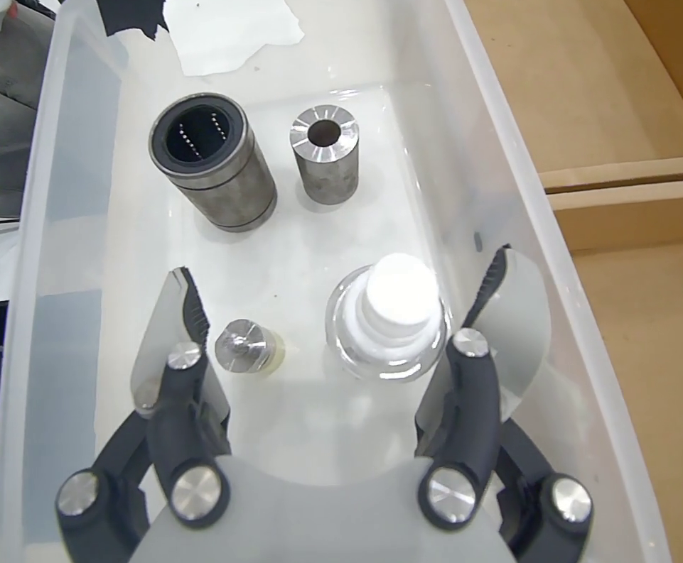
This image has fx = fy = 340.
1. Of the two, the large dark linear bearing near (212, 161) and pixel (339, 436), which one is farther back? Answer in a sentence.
The farther one is pixel (339, 436).
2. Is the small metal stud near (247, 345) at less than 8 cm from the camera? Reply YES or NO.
NO
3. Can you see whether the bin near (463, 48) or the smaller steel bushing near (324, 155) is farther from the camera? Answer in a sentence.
The smaller steel bushing is further away.
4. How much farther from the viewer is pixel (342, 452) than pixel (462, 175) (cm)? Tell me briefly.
About 2.7 cm further away.
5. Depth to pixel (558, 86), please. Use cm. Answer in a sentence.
The depth is 23.9 cm.
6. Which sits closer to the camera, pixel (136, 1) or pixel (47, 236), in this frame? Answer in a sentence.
Pixel (47, 236) is in front.
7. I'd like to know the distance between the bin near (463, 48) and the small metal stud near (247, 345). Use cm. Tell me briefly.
16.6 cm or so.
